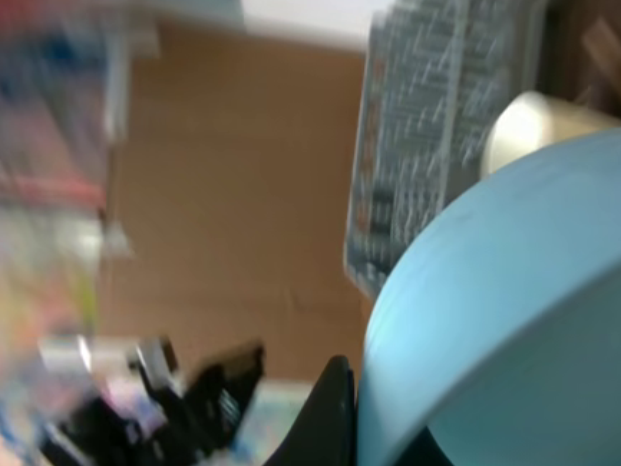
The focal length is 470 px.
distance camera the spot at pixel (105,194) about 105.1 cm
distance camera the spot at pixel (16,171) about 106.9 cm
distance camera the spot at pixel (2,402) about 111.0 cm
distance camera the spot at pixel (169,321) about 106.4 cm
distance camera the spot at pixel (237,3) about 93.8 cm
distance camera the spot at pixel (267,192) about 104.6 cm
